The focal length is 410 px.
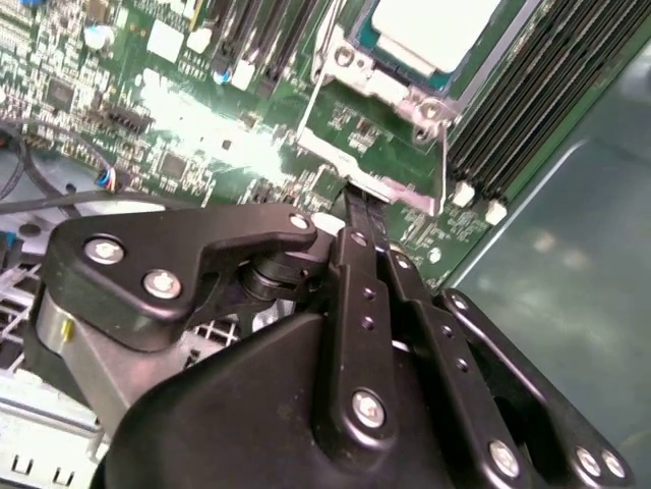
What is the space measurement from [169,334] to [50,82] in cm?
17.6

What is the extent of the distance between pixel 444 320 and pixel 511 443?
0.033 meters

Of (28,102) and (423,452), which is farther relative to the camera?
(28,102)

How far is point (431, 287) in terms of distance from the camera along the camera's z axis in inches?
9.45

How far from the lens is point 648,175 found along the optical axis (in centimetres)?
15.1

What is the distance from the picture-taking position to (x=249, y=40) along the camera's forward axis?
0.171 metres

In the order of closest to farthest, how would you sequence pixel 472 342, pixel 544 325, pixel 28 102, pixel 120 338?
pixel 120 338 < pixel 472 342 < pixel 544 325 < pixel 28 102

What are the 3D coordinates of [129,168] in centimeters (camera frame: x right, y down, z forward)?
(-9.9, -3.7, 20.4)

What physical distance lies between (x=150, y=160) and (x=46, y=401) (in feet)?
0.388

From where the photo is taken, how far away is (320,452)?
6.0 centimetres

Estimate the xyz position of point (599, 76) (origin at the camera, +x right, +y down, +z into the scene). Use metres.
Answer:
(0.126, -0.075, 0.182)

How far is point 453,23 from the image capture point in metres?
0.165

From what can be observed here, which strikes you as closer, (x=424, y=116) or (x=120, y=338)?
(x=120, y=338)

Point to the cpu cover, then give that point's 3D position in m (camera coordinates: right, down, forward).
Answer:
[392, 90], at (0.031, -0.068, 0.180)

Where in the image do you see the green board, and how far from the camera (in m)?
(202, 133), 0.196 m

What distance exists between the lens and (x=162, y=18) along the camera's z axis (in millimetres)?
172

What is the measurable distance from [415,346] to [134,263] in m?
0.062

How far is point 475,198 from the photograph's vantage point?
196mm

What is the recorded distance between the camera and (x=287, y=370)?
72 millimetres
